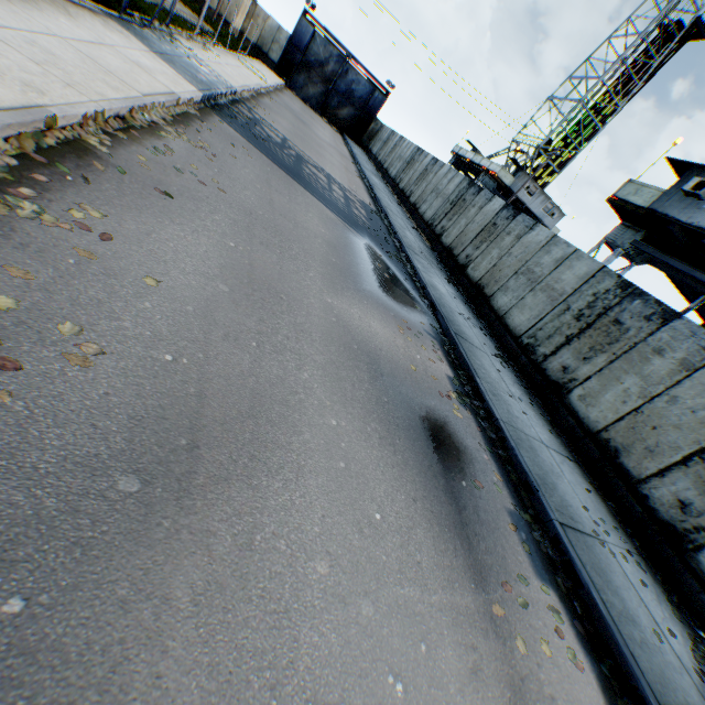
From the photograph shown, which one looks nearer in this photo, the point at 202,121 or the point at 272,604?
the point at 272,604

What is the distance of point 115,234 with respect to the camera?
3641 mm

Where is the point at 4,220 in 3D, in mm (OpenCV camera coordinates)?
(-2854, -1081, 2895)

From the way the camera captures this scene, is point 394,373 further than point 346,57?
No

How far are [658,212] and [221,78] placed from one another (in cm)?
1686

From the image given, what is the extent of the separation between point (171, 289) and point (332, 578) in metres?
3.03

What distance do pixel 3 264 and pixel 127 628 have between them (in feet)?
8.67

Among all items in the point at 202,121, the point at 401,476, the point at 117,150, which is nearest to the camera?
the point at 401,476

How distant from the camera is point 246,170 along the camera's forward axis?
26.2 ft

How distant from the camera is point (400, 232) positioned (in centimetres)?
1464

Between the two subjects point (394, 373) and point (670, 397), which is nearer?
point (394, 373)

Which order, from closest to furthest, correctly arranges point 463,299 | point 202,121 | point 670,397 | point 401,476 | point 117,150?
point 401,476 → point 117,150 → point 670,397 → point 202,121 → point 463,299

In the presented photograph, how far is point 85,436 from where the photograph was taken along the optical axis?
2158 mm

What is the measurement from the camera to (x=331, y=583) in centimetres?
249

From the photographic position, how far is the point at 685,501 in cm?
613

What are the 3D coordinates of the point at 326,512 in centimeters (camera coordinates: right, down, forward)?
(-21, 131, 288)

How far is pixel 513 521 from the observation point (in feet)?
15.2

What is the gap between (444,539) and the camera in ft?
11.7

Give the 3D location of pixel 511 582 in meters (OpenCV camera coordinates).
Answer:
(1.69, 2.44, 3.75)

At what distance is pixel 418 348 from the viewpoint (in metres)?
6.93

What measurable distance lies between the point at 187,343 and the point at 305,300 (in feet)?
7.73

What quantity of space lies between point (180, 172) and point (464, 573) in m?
6.74

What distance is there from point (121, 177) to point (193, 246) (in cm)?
129
